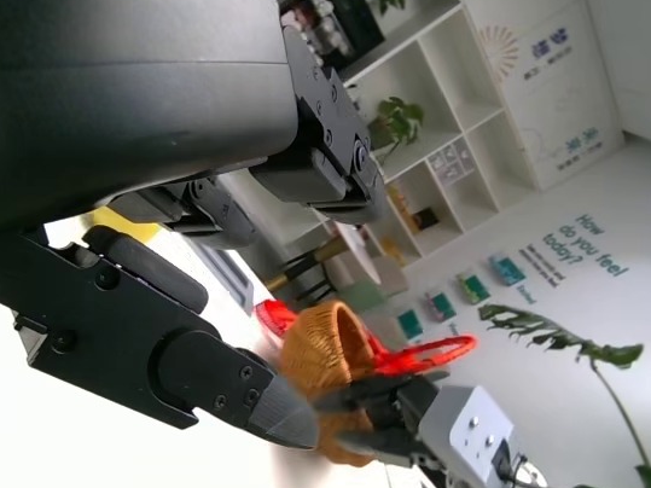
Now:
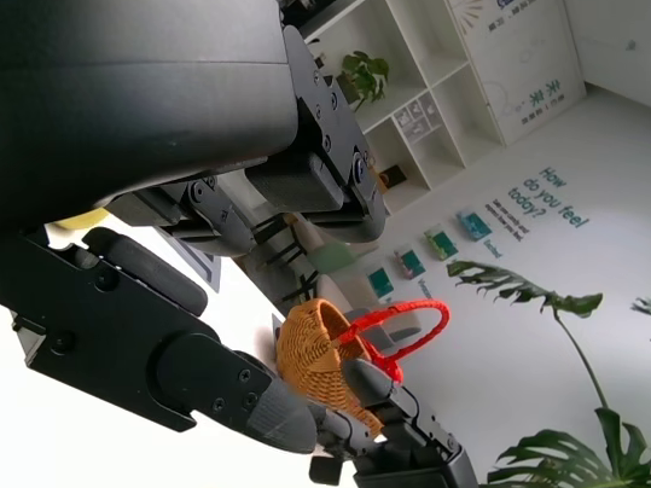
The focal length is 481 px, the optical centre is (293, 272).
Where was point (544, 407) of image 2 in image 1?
[580, 463]
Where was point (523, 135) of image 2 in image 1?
[559, 182]
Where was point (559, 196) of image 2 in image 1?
[597, 243]
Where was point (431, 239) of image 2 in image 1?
[463, 283]
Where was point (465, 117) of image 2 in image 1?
[500, 163]
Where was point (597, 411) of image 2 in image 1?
[637, 468]
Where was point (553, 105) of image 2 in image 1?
[590, 153]
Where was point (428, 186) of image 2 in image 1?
[460, 229]
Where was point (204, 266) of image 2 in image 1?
[238, 290]
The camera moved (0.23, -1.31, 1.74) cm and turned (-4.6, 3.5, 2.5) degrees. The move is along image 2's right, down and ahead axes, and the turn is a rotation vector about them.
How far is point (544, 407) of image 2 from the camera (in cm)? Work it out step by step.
Same point in image 1: (580, 463)
Lens distortion: small
With the camera's turn undone = (580, 463) rotated by (4.6, -3.5, -2.5) degrees = (541, 403)
Shift in y = 403 − 407 = -4 px, too small to triangulate
Estimated depth ≈ 247.8 cm
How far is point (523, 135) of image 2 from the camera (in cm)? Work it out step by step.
Same point in image 1: (559, 182)
Lens distortion: small
With the camera's turn undone = (559, 182) rotated by (4.6, -3.5, -2.5) degrees = (522, 134)
Shift in x = 522 − 523 = -1 px, too small to triangulate
Estimated depth ≈ 375.3 cm
